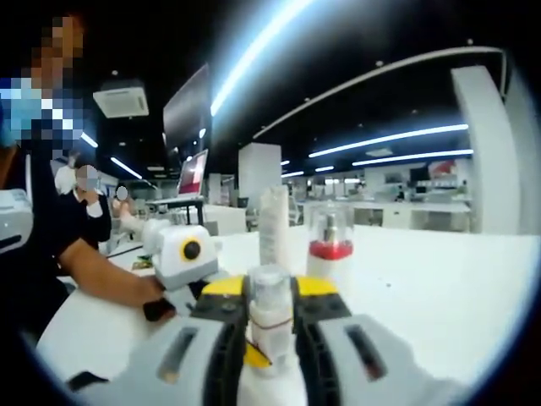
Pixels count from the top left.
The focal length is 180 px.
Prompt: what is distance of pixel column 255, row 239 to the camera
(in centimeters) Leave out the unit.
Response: 72.4

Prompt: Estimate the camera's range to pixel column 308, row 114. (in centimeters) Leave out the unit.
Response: 348.2

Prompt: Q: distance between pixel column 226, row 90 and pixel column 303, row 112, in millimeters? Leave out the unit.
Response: 1797

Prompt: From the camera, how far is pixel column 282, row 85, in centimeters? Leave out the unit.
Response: 248.0

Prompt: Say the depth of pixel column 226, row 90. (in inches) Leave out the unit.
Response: 90.1

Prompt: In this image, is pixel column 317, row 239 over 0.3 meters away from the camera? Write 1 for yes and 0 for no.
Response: 0

